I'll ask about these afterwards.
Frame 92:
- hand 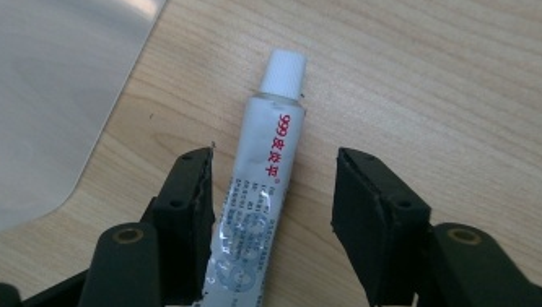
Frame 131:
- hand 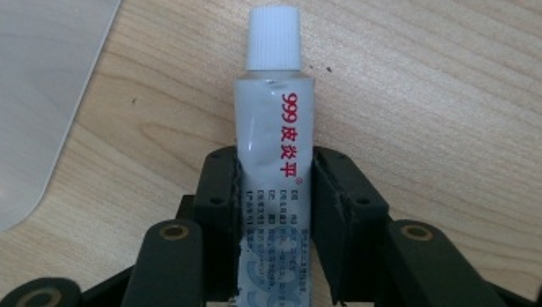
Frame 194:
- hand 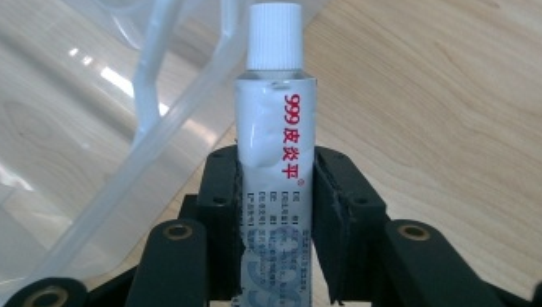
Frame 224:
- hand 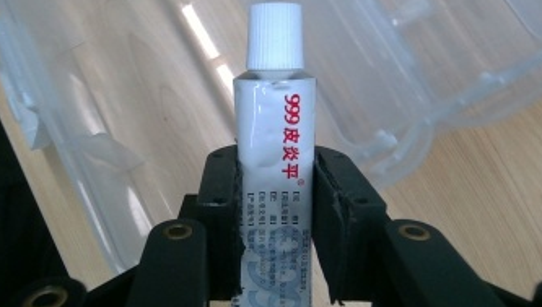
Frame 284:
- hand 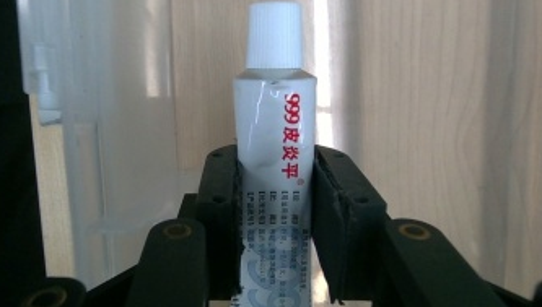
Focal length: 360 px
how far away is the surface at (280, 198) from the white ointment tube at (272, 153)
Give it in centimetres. The distance from the white ointment tube at (272, 153) to the surface at (280, 198) is 1.2 cm.
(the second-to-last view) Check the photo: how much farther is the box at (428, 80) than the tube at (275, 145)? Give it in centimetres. The camera's distance to the box at (428, 80) is greater than its distance to the tube at (275, 145) by 22.1 cm.
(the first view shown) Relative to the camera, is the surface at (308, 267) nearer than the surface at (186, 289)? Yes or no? No.
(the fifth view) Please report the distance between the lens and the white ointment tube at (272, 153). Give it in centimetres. The white ointment tube at (272, 153) sits 9.1 cm from the camera.
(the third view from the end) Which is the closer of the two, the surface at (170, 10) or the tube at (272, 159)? Of the tube at (272, 159) and the surface at (170, 10), the one nearer the lens is the tube at (272, 159).
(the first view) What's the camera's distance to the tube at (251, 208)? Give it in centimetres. From the lens, the tube at (251, 208) is about 12.7 cm away.
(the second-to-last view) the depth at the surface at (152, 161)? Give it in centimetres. The z-distance from the camera to the surface at (152, 161) is 27.9 cm.
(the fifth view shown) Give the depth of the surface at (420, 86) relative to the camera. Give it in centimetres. From the lens, the surface at (420, 86) is about 18.7 cm away.
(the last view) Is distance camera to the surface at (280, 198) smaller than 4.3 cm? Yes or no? No.
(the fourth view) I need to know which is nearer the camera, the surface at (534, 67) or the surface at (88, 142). In the comparison between the surface at (534, 67) and the surface at (88, 142), the closer to the camera is the surface at (88, 142).
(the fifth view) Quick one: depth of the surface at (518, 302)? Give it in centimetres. The camera sees the surface at (518, 302) at a depth of 6.6 cm.
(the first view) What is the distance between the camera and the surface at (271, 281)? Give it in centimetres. The distance between the lens and the surface at (271, 281) is 14.5 cm.
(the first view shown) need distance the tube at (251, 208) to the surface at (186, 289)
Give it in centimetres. Straight-line distance, the tube at (251, 208) to the surface at (186, 289): 5.4 cm.
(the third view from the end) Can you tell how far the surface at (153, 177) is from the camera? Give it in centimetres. The surface at (153, 177) lies at roughly 23.8 cm from the camera.
